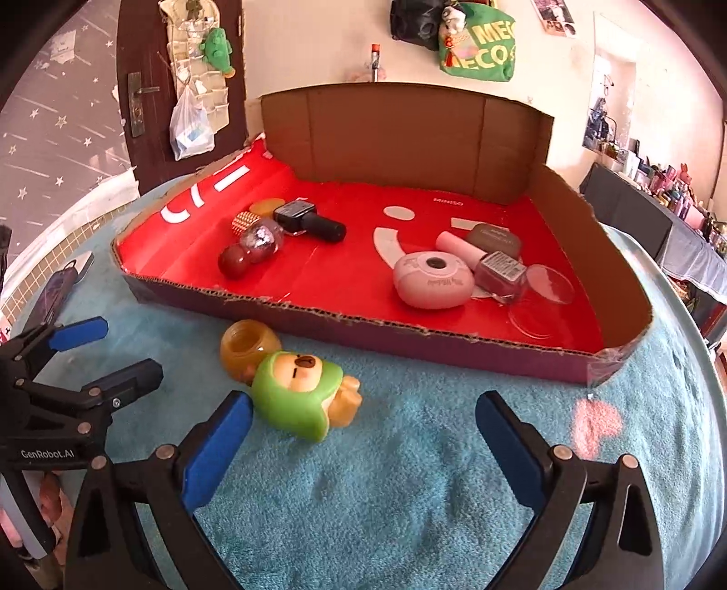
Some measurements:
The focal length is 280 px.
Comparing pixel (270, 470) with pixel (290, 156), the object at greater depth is pixel (290, 156).
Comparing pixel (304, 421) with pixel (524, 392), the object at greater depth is pixel (524, 392).
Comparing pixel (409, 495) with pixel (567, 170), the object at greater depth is pixel (567, 170).
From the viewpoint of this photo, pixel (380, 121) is 0.268 m away.
